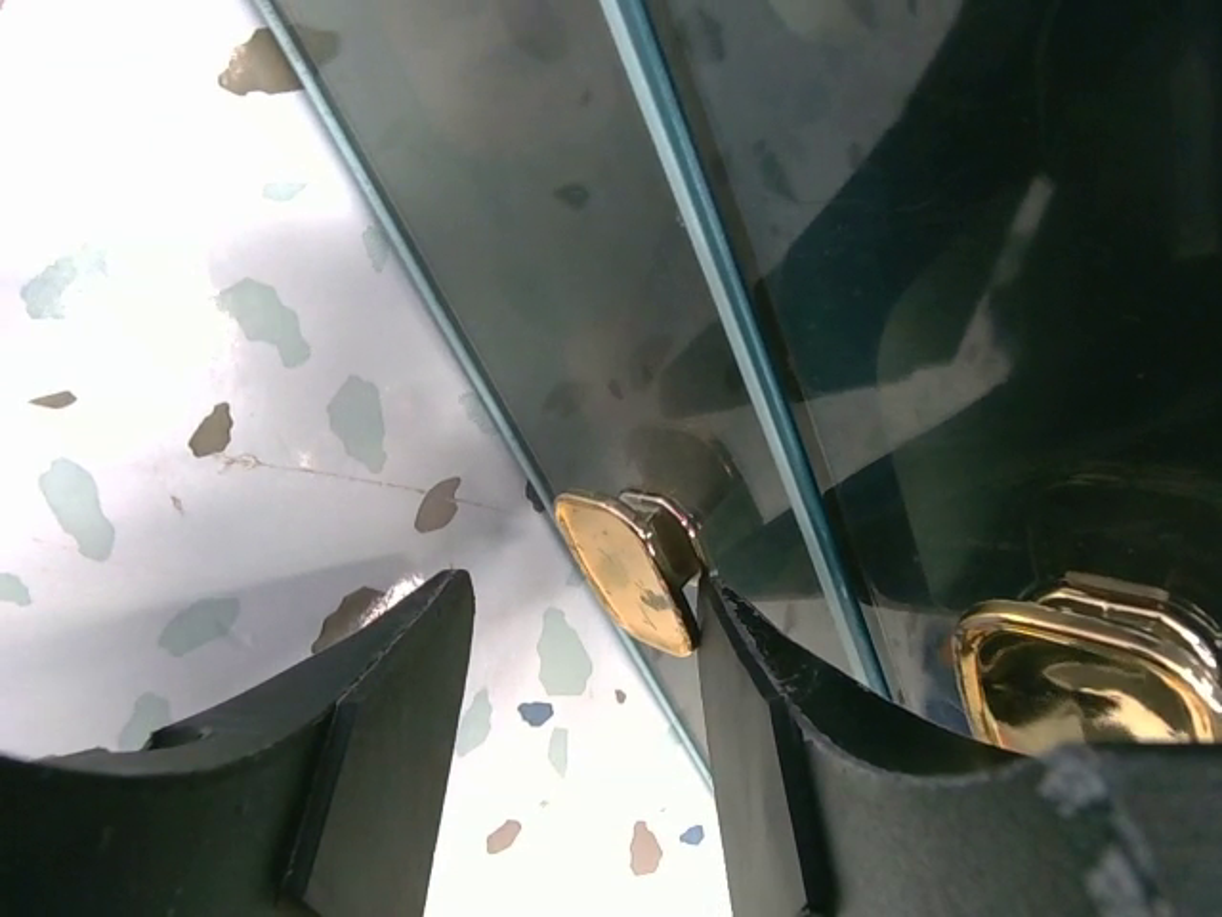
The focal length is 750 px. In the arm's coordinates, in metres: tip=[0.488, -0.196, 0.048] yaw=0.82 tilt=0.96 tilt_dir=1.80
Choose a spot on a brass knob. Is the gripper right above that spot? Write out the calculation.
Brass knob: at (634, 545)
Going straight down, the gripper lands at: (493, 556)
Gap right in the picture ≈ 0.007 m
Gap up in the picture ≈ 0.009 m
Picture right, in the arm's axes = (cos(yaw), sin(yaw)) = (cos(0.82), sin(0.82)) = (0.682, 0.731)
Picture up, in the arm's axes = (-sin(yaw), cos(yaw)) = (-0.731, 0.682)
Move = gap right × picture right + gap up × picture up = 0.007 × (0.682, 0.731) + 0.009 × (-0.731, 0.682) = (-0.002, 0.011) m
Target = tip + move = (0.488, -0.196) + (-0.002, 0.011) = (0.486, -0.185) m
Length of the move = √((-0.002)² + 0.011²) = 0.011 m
Lined up (within 0.02 m)? 0.011 < 0.02, so yes
